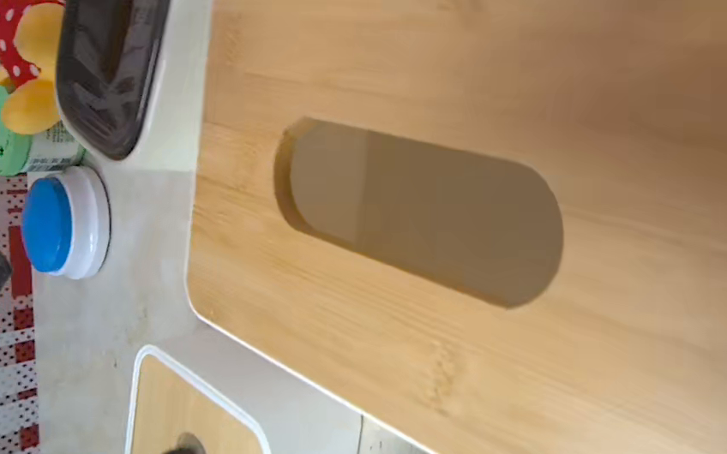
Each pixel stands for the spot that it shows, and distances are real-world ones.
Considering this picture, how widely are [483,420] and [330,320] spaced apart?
0.203 feet

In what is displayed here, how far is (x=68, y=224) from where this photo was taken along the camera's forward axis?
0.504 m

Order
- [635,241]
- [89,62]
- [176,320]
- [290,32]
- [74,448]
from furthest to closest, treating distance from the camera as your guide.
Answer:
[74,448], [176,320], [89,62], [290,32], [635,241]

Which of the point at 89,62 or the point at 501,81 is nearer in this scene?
the point at 501,81

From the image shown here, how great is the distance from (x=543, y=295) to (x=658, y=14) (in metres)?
0.070

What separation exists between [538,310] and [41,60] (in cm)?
42.4

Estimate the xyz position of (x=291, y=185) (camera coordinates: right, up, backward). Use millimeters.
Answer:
(-23, 15, -218)

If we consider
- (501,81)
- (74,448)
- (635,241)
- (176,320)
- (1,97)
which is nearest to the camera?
(635,241)

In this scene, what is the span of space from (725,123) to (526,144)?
4.9 cm

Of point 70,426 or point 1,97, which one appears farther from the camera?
point 70,426

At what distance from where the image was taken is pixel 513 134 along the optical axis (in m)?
0.149

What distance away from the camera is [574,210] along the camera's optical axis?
0.454ft

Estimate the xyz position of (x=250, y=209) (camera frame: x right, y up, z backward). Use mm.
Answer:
(-39, 7, -228)

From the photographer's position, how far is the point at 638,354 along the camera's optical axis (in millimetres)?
130

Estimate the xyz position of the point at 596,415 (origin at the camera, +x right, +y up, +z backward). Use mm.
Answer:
(58, -43, -139)

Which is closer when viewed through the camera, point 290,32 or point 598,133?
point 598,133

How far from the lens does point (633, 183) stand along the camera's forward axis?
0.418ft

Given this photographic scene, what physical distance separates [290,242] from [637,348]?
123 mm

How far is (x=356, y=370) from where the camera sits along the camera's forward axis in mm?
194

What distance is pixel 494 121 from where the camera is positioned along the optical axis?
15.3 centimetres

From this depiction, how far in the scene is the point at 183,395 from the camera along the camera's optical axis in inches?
13.31

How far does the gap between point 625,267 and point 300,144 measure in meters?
0.124

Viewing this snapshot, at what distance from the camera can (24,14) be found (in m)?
0.440
